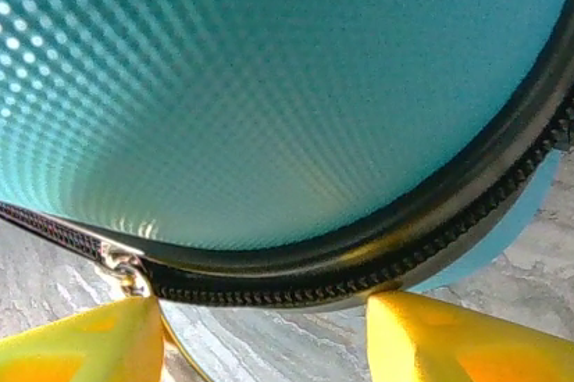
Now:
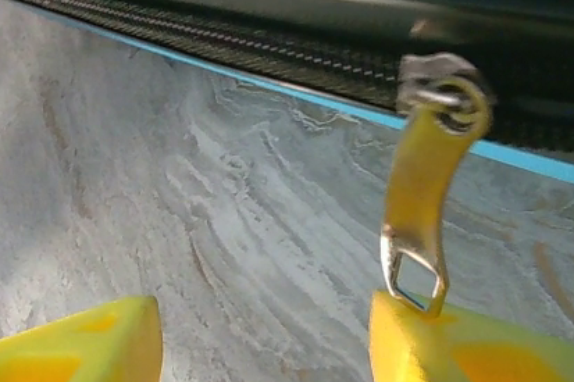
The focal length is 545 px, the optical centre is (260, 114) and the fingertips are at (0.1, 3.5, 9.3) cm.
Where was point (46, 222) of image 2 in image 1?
out of view
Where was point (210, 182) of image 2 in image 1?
[97, 293]
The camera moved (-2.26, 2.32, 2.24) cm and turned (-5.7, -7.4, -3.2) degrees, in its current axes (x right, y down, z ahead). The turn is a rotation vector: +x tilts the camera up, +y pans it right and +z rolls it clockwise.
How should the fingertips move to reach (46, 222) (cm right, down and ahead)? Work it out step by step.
Same point in image 1: out of view, so can't triangulate
Depth by eye ≈ 30.5 cm
Right of the camera = (x - centre x) * depth / focal length = (46 - 260) * 30.5 / 545 = -12.0 cm
Down from the camera = (y - centre y) * depth / focal length = (222 - 114) * 30.5 / 545 = 6.0 cm
From the fingertips = (right, down, depth) - fingertips = (-12.0, 6.0, 30.5) - (0.1, 3.5, 9.3) = (-12.1, 2.5, 21.2) cm
Would the fingertips close on that exact spot? no
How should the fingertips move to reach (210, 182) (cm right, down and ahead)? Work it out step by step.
Same point in image 1: (97, 293)
Lens distortion: small
Corrected for the turn = (97, 293) rotated by (5.7, 7.4, 3.2) degrees = (167, 223)
Parallax in x = 167 - 210 = -43 px
Pixels from centre = 167 - 260 = -93 px
Depth = (focal length * move right - pixels from centre * move ahead) / parallax = (545 * (-2.26) - (-93) * 2.24) / (-43) = (-1231.7 - (-208.32)) / (-43) = -1023.38 / (-43) = 23.8 cm
Right of the camera = (x - centre x) * depth / focal length = (210 - 260) * 23.8 / 545 = -2.2 cm
Down from the camera = (y - centre y) * depth / focal length = (182 - 114) * 23.8 / 545 = 3.0 cm
From the fingertips = (right, down, depth) - fingertips = (-2.2, 3.0, 23.8) - (0.1, 3.5, 9.3) = (-2.3, -0.5, 14.5) cm
Would the fingertips close on that exact spot? no
